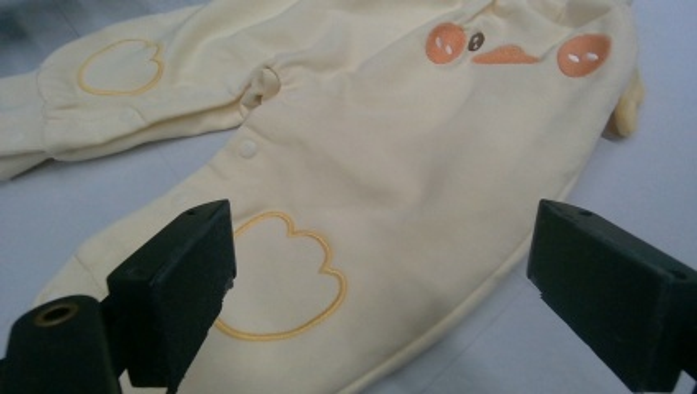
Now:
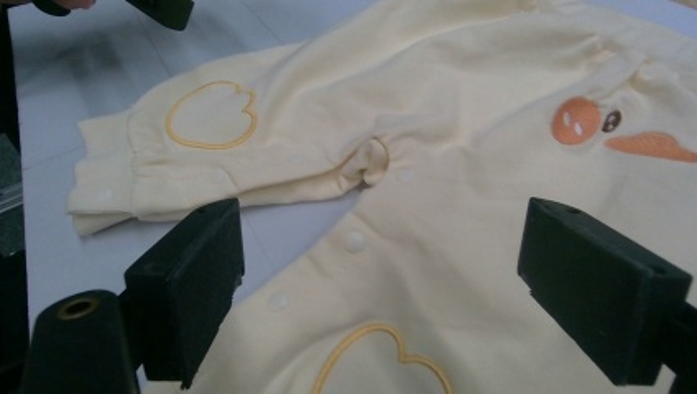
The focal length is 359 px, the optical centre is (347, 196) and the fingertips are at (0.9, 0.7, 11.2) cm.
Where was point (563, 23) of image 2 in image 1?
out of view
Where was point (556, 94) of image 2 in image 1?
[430, 23]
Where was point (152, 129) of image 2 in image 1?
[62, 82]
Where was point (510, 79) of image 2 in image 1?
[396, 17]
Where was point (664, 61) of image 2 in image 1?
out of view
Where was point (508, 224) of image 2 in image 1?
[386, 125]
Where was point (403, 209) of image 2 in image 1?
[289, 118]
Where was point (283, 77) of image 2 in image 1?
[187, 29]
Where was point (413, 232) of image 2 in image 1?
[298, 135]
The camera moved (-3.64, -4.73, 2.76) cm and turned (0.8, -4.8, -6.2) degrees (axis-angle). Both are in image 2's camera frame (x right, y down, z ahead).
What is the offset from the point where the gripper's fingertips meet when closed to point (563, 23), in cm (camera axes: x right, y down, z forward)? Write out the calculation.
Match in image 1: out of view, so can't triangulate
Depth ~ 24.7 cm
Right of the camera ~ 15.0 cm
Down from the camera ~ -12.1 cm
Offset = (right, down, depth) - fingertips = (15.0, -12.1, 24.7) - (0.9, 0.7, 11.2) = (14.1, -12.8, 13.5) cm
Between the fingers? no
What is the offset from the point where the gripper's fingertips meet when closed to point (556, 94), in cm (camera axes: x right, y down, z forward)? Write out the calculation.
Match in image 1: (430, 23)
Lens distortion: small
With the camera's turn undone = (430, 23) rotated by (-0.8, 4.8, 6.2) degrees = (480, 37)
Disparity in x = 480 - 556 = -76 px
Pixels from centre = 480 - 347 = 133 px
Depth = (focal length * move right - pixels from centre * move ahead) / disparity = (359 * (-3.64) - 133 * 2.76) / (-76) = (-1306.76 - 367.08) / (-76) = -1673.84 / (-76) = 22.0 cm
Right of the camera ~ 12.9 cm
Down from the camera ~ -6.4 cm
Offset = (right, down, depth) - fingertips = (12.9, -6.4, 22.0) - (0.9, 0.7, 11.2) = (12.0, -7.1, 10.8) cm
Between the fingers? no
